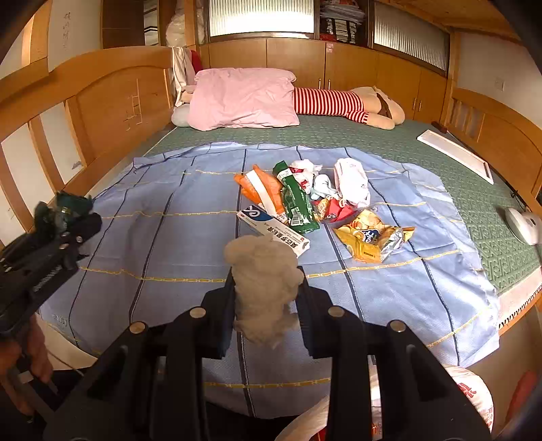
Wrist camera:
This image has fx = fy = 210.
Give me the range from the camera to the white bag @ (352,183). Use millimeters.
around 356 mm
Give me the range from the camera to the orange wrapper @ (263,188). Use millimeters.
around 412 mm
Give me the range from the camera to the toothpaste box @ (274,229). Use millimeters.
around 343 mm
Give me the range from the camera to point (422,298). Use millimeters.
around 252 mm
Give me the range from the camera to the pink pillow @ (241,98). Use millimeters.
around 803 mm
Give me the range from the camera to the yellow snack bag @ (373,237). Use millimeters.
around 299 mm
